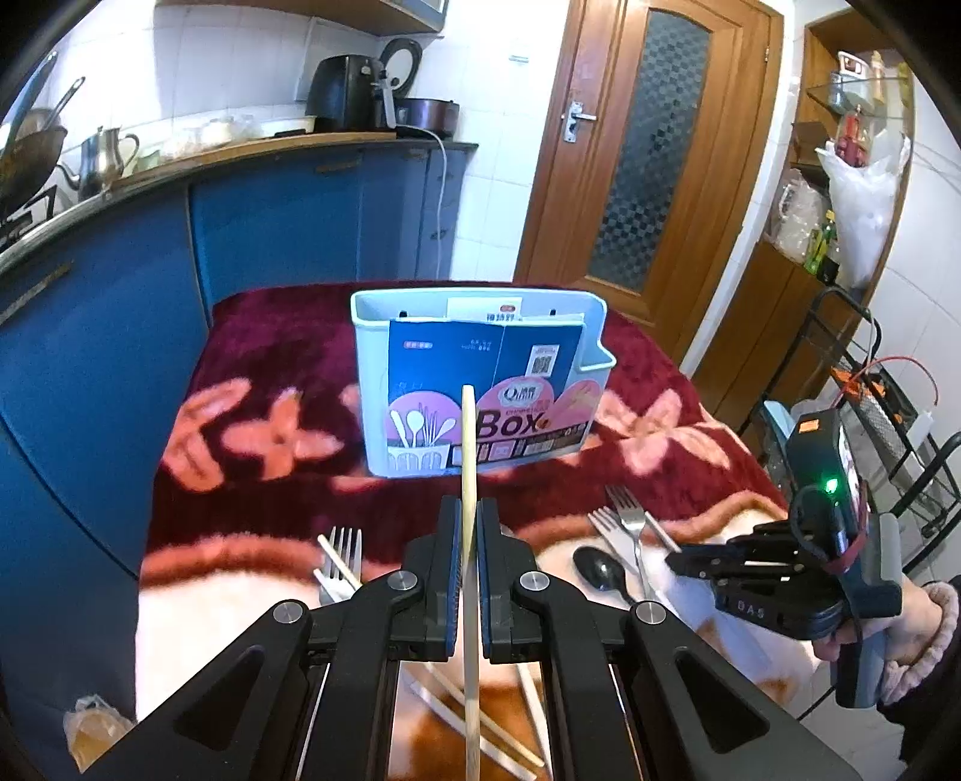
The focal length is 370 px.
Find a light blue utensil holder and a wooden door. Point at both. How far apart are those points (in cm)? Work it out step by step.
Light blue utensil holder: pixel (370, 361), depth ≈ 20.8 cm
Wooden door: pixel (649, 151), depth ≈ 103.5 cm
Gap in the image plane ≈ 120.9 cm
Depth gap = 103.5 − 20.8 = 82.7 cm
Distance = √(gap in the image plane² + depth gap²) = √(120.9² + 82.7²) = 146.5 cm
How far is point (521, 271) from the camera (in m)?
1.513
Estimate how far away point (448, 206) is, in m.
1.307
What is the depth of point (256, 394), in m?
0.294
